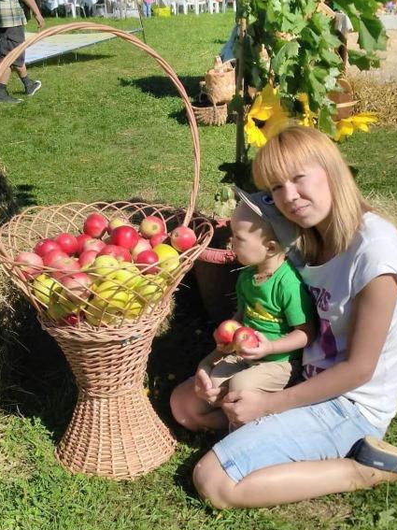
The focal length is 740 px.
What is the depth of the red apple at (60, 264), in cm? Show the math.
Endpoints: (47, 258), (80, 270)
Actual span ≈ 12.7 cm
Apparent span = √((80 − 47)² + (270 − 258)²) = 35 px
Distance = focal length × actual span / apparent span = 740 × 12.7 / 35 = 268.5 cm
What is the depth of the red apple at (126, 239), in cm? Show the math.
Endpoints: (109, 238), (139, 238)
Actual span ≈ 11.5 cm
Apparent span = 139 − 109 = 30 px
Distance = focal length × actual span / apparent span = 740 × 11.5 / 30 = 283.7 cm
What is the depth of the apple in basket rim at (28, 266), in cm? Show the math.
Endpoints: (14, 264), (43, 264)
Actual span ≈ 10.3 cm
Apparent span = 43 − 14 = 29 px
Distance = focal length × actual span / apparent span = 740 × 10.3 / 29 = 262.8 cm
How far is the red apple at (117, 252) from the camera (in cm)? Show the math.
Endpoints: (101, 250), (131, 258)
Actual span ≈ 12.0 cm
Apparent span = √((131 − 101)² + (258 − 250)²) = 31 px
Distance = focal length × actual span / apparent span = 740 × 12.0 / 31 = 286.5 cm
